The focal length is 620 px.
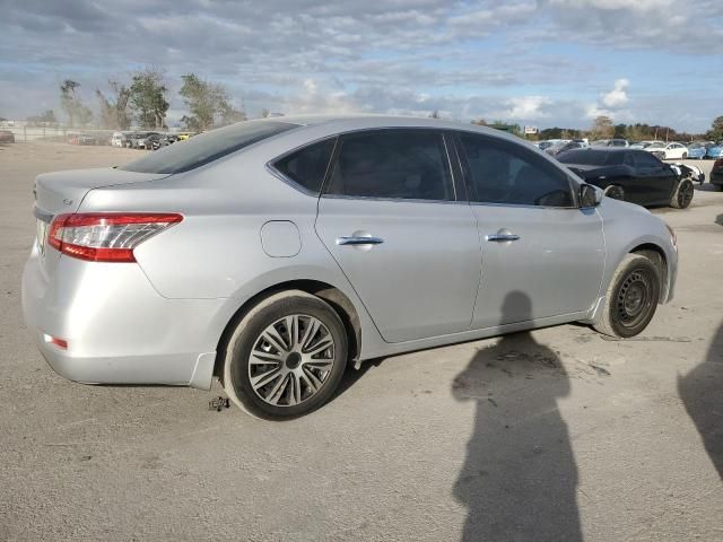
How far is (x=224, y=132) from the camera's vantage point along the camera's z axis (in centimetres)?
402

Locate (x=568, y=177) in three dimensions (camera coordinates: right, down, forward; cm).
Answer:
(152, -68, 452)

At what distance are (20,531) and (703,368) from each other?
4.33 metres

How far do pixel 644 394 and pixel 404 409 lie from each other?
1599 mm

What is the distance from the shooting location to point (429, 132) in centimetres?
396

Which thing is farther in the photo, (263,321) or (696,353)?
(696,353)

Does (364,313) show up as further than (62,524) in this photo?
Yes

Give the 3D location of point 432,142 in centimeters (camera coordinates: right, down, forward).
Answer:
(45, -82, 395)

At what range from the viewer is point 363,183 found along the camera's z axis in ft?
11.9

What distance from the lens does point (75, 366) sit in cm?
294

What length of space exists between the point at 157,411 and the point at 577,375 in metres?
2.76

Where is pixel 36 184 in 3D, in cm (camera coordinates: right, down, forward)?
(-186, -50, 353)

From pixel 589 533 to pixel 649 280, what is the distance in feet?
9.88

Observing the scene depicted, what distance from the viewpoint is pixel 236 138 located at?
372 cm

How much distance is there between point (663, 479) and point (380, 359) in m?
2.02

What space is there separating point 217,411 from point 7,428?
109 cm

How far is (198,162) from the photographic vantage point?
345 centimetres

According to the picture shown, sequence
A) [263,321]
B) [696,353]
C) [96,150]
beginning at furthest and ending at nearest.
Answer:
[96,150] > [696,353] > [263,321]

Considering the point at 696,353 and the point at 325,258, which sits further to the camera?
the point at 696,353

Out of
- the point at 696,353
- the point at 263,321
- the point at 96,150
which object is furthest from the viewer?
the point at 96,150

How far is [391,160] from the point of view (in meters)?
3.78

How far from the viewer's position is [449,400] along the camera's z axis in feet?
12.5

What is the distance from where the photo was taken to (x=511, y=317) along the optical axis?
424 cm
